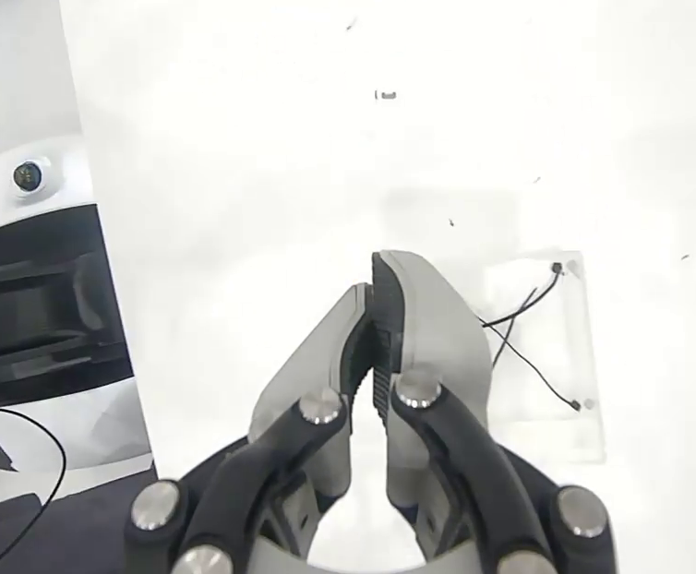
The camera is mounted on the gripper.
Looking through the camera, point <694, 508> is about 0.21 meters away.
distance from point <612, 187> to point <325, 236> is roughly 0.15 meters
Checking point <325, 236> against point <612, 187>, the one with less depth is point <612, 187>.
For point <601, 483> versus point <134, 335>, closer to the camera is point <601, 483>.
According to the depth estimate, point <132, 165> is 0.28 meters from the camera.
